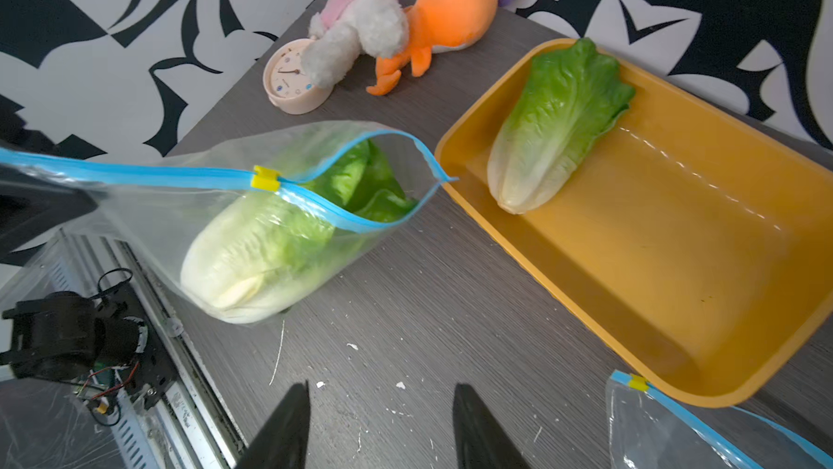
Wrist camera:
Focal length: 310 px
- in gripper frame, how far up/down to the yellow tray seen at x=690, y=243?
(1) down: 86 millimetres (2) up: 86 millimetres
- (1)
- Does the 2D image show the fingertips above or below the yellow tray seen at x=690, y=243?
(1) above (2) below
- (2)
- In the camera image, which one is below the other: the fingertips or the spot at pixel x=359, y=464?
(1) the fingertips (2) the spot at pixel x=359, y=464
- (2)
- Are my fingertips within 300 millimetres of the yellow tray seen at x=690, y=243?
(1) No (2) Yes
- (1)
